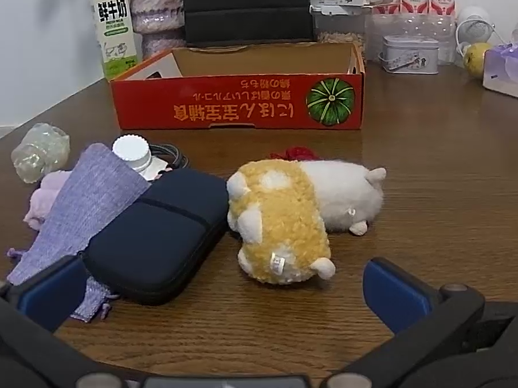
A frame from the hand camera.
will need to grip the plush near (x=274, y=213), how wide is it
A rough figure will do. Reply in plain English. Roughly 55 millimeters.
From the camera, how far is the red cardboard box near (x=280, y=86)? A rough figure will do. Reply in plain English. It's 503 millimeters away.
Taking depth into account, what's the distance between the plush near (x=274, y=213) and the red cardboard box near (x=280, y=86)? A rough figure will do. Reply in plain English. Around 275 millimeters, point to point.
